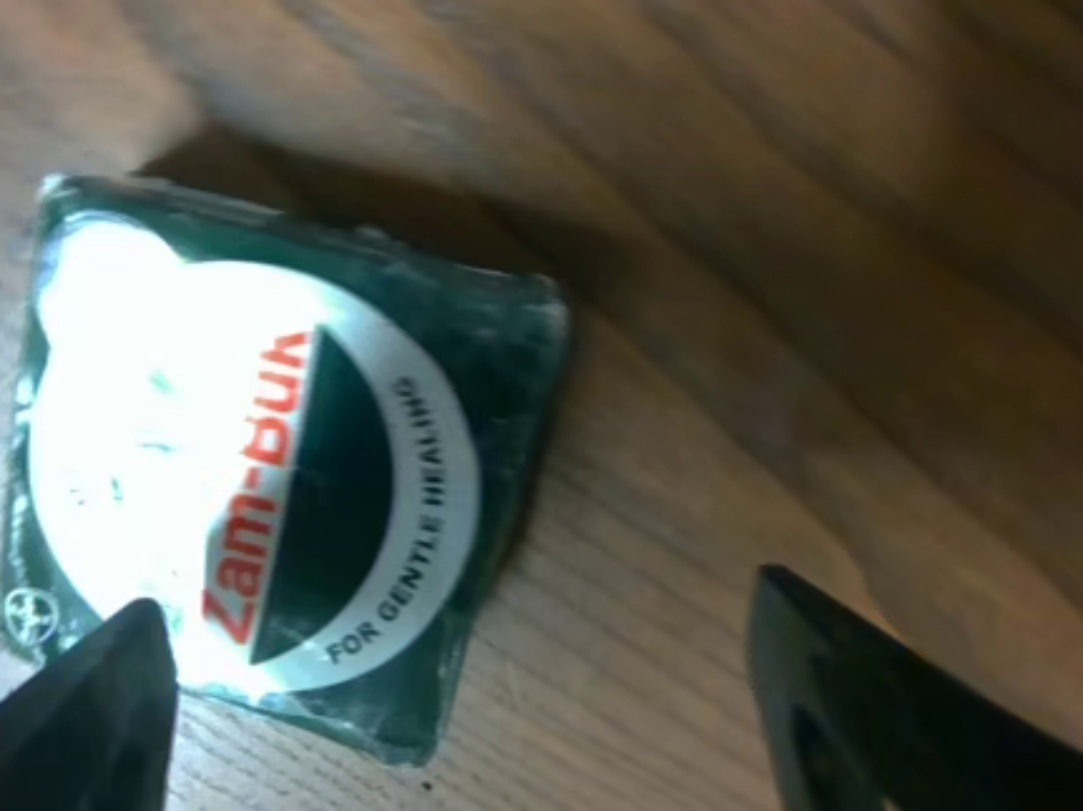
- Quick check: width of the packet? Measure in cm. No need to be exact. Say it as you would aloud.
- Six centimetres.
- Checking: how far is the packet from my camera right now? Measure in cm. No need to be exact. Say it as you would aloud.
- Nine centimetres.
